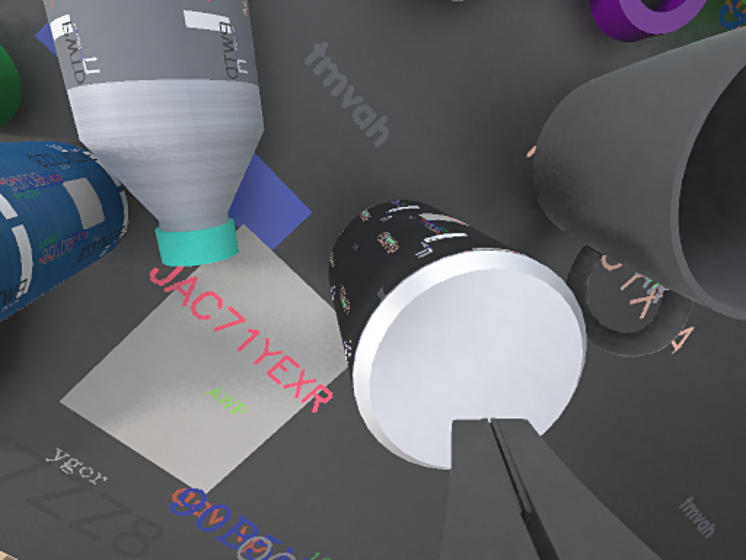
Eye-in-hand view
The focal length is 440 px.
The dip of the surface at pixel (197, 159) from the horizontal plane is 38 deg.
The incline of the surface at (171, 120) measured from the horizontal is 10 deg.
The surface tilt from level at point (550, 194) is 83 deg.
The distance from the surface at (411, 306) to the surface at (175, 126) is 3.7 inches.
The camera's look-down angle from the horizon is 69 deg.
